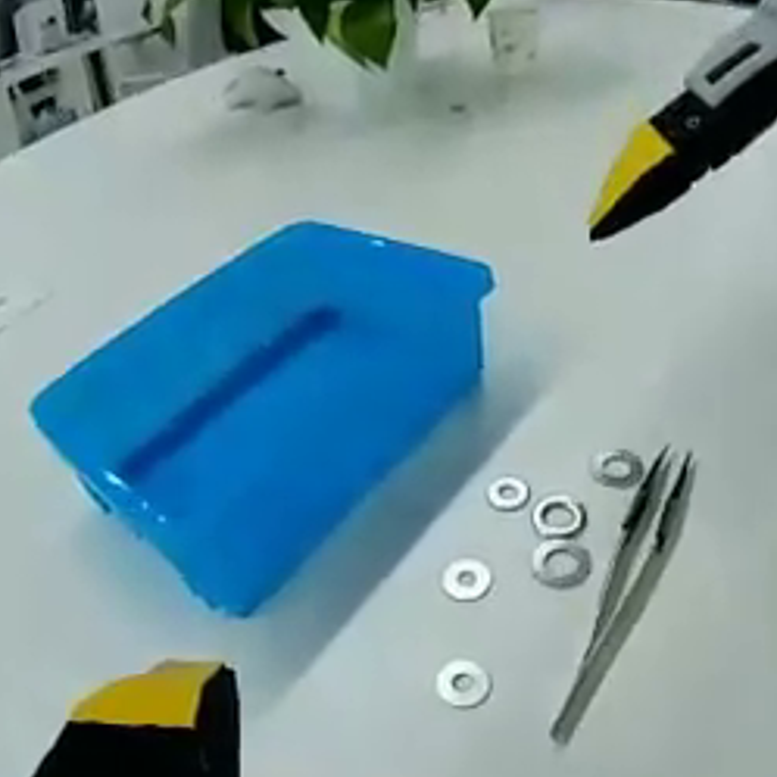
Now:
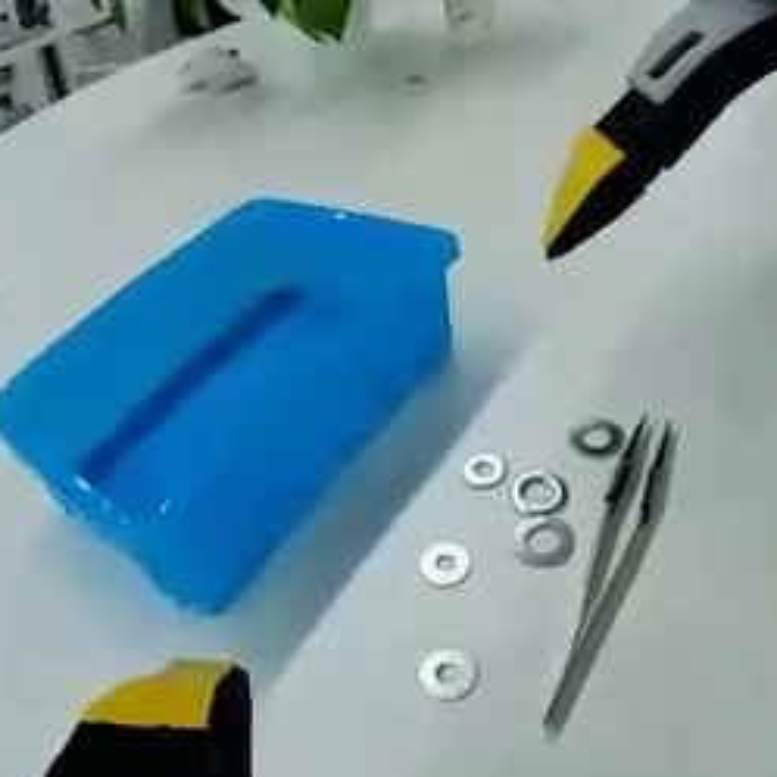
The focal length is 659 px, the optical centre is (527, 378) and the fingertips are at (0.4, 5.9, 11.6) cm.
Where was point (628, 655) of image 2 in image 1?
[641, 673]
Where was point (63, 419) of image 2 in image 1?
[104, 421]
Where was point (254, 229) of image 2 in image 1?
[295, 251]
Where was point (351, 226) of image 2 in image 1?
[389, 253]
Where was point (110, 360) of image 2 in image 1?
[153, 368]
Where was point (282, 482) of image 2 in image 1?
[314, 495]
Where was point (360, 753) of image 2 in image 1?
[374, 755]
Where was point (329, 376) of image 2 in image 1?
[363, 395]
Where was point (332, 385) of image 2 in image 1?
[367, 406]
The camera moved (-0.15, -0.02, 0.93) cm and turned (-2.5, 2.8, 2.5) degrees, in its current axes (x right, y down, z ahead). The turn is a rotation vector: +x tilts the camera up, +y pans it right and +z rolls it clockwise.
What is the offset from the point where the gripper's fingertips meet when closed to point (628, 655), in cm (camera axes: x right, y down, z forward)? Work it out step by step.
Match in image 1: (641, 673)
Lens distortion: too large to triangulate
Depth ≈ 17.7 cm
Right of the camera ≈ 2.9 cm
Down from the camera ≈ 8.0 cm
Offset = (right, down, depth) - fingertips = (2.9, 8.0, 17.7) - (0.4, 5.9, 11.6) = (2.5, 2.1, 6.1) cm
Between the fingers? no
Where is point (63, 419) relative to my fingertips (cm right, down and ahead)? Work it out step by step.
Match in image 1: (104, 421)
Lens distortion: too large to triangulate
Depth ≈ 21.9 cm
Right of the camera ≈ -18.8 cm
Down from the camera ≈ 1.7 cm
Offset = (right, down, depth) - fingertips = (-18.8, 1.7, 21.9) - (0.4, 5.9, 11.6) = (-19.2, -4.2, 10.3) cm
Between the fingers? no
